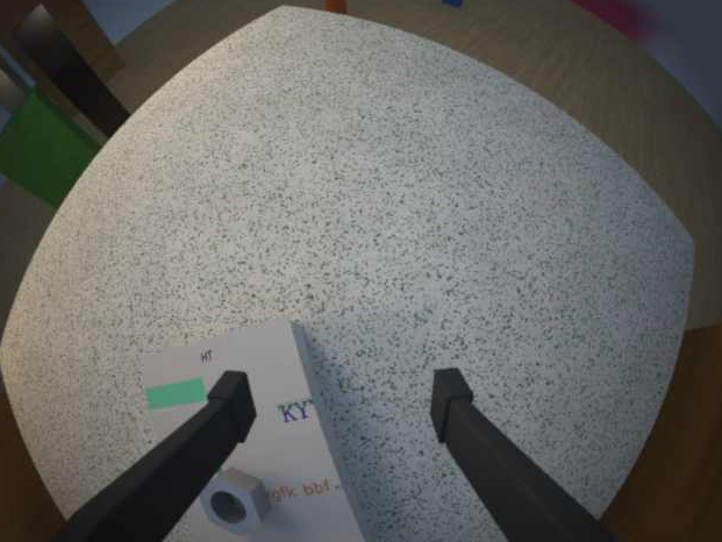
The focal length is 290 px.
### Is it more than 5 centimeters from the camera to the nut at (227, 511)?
yep

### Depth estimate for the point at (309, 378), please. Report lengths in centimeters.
17.4

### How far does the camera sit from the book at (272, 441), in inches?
5.8

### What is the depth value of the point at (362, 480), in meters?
0.168

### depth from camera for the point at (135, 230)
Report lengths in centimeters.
23.5

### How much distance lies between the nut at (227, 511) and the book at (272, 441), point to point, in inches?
2.5

